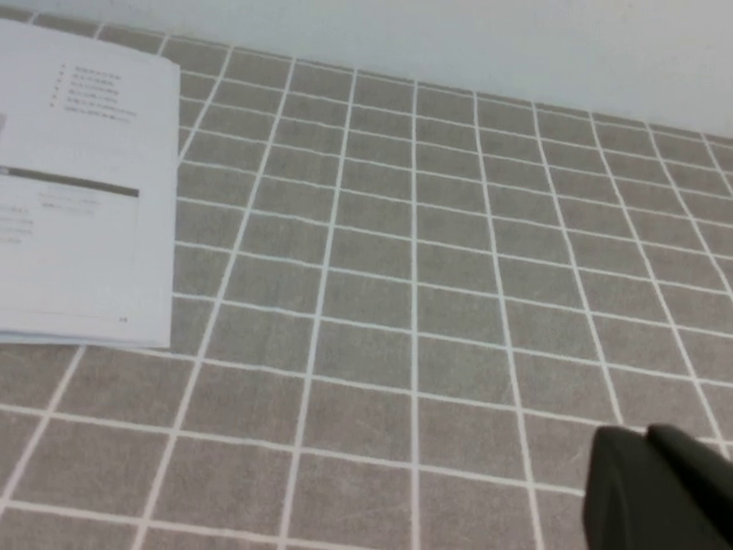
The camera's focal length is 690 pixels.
<question>How far away from the viewer does the tiled table at [459, 288] sit? Reply in plain English.</question>
<answer>In this image, the depth of the tiled table at [459, 288] is roughly 380 millimeters.</answer>
<question>Any idea how far the tiled table at [459, 288] is from pixel [558, 354]? Reply in plain English.</question>
<answer>The distance of the tiled table at [459, 288] from pixel [558, 354] is about 63 millimeters.</answer>
<question>I'd like the distance from the camera to pixel [105, 170]. Reply in plain English.</question>
<answer>Seen from the camera, pixel [105, 170] lies at a depth of 389 millimeters.</answer>
<question>From this vantage point, how far off is pixel [46, 40]? Reply in plain English.</question>
<answer>In this image, the depth of pixel [46, 40] is roughly 479 millimeters.</answer>
<question>How long would a straight line from pixel [46, 40] to pixel [472, 427] be? Reply in plain English.</question>
<answer>Taking depth into account, pixel [46, 40] and pixel [472, 427] are 392 millimeters apart.</answer>
<question>Work out how far pixel [470, 204] is from the camera's viewpoint. Reply in plain English.</question>
<answer>From the viewpoint of this photo, pixel [470, 204] is 445 millimeters away.</answer>
<question>Range to pixel [472, 427]? Reply in plain English.</question>
<answer>Looking through the camera, pixel [472, 427] is about 308 millimeters away.</answer>
